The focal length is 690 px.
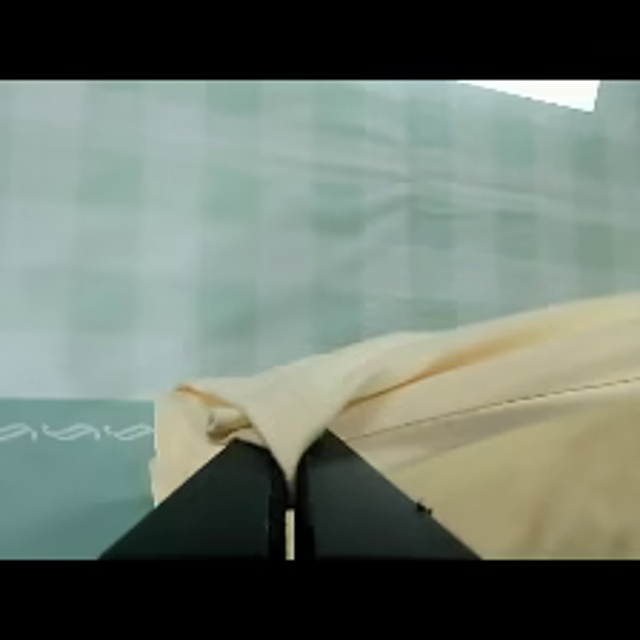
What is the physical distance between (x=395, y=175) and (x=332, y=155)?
0.050 meters

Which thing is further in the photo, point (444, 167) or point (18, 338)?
point (444, 167)

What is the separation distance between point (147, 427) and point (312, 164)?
0.212 metres

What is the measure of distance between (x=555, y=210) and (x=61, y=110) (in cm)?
37.4

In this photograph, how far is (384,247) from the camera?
48.7cm

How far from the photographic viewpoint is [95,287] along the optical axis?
1.353 feet

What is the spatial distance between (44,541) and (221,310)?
0.169 metres

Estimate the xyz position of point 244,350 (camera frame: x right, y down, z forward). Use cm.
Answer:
(-3.4, 1.2, 43.8)

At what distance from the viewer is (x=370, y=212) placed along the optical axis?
487 mm

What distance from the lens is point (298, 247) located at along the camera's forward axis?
464 millimetres

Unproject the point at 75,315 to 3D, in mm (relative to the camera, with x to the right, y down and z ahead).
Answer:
(-131, -9, 406)

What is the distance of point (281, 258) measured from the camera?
458 millimetres

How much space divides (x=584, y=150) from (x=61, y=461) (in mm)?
469

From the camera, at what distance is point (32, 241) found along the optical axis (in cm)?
40.4

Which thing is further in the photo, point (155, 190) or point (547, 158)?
point (547, 158)

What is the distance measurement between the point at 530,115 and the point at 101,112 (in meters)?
0.336

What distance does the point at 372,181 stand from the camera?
1.615 ft

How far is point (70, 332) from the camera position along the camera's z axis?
1.321 ft

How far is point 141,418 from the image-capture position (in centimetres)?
40.9

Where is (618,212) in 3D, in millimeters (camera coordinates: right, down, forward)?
(266, -98, 569)

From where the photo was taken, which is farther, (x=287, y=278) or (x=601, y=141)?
(x=601, y=141)
